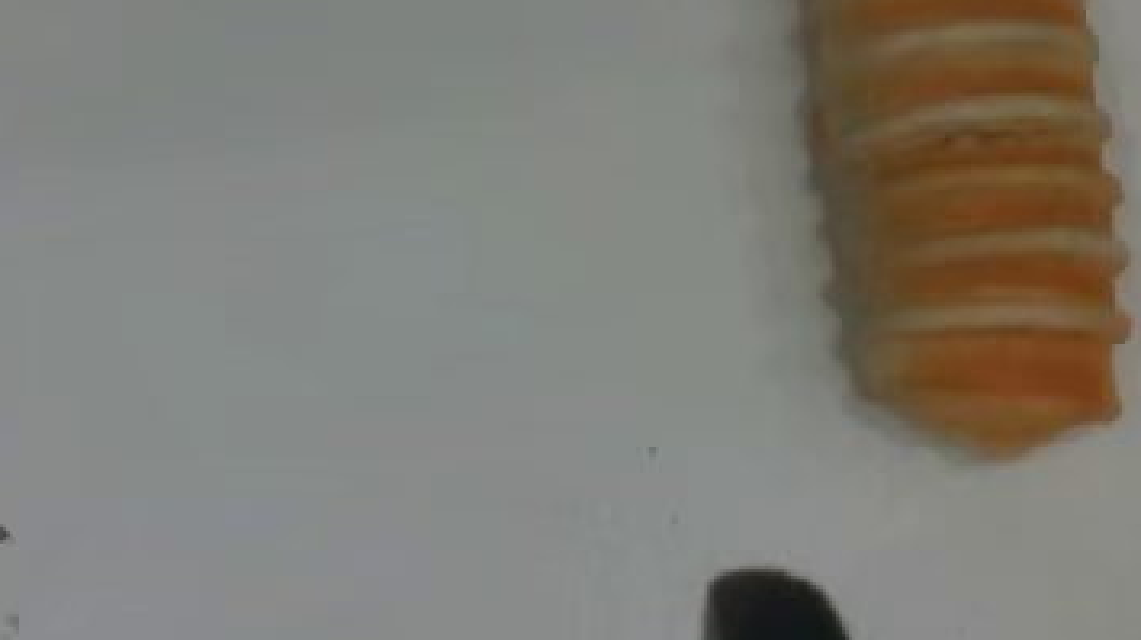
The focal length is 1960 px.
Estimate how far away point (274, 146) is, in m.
0.489
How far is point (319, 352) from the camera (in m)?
0.474
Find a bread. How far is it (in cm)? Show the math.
Pixel: (959, 139)
Edge pixels: (814, 169), (1109, 120)
Size in pixels = sqrt((1109 - 814)^2 + (169 - 120)^2) = 299 px
Physical size ≈ 6.7 cm
Depth = focal length * physical size / size in pixels = 1960 * 6.7 / 299 = 43.9 cm
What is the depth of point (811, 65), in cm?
48.1
